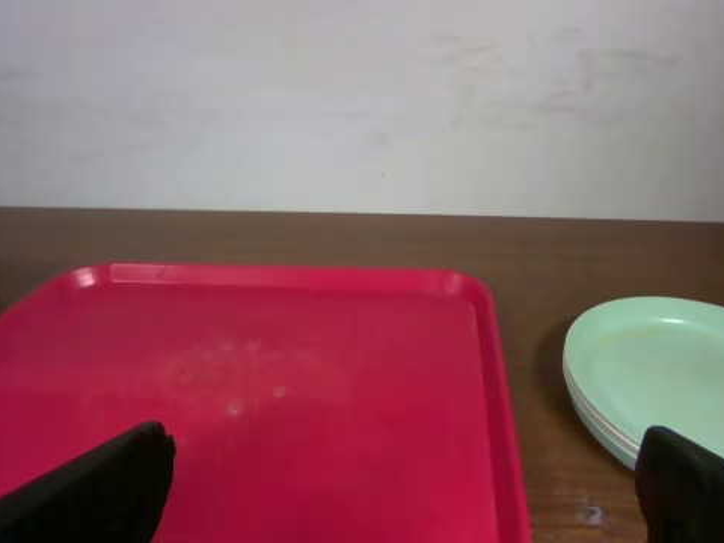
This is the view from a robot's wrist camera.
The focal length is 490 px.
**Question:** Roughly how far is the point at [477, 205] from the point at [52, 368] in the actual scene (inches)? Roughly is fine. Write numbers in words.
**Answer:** Eighteen inches

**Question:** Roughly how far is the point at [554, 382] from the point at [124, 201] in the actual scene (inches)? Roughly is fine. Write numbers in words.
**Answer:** Twenty-three inches

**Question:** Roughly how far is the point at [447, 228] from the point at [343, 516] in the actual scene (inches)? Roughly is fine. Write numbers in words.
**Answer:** Fifteen inches

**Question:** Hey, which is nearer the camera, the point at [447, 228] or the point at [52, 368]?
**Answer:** The point at [52, 368]

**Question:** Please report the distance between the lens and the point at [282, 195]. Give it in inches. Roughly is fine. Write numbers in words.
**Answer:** Twenty-five inches

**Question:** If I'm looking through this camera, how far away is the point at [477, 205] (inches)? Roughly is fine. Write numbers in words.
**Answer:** Twenty-four inches

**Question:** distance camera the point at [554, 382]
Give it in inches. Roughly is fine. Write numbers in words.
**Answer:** Thirteen inches

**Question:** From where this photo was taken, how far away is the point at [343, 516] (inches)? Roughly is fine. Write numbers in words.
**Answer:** Ten inches

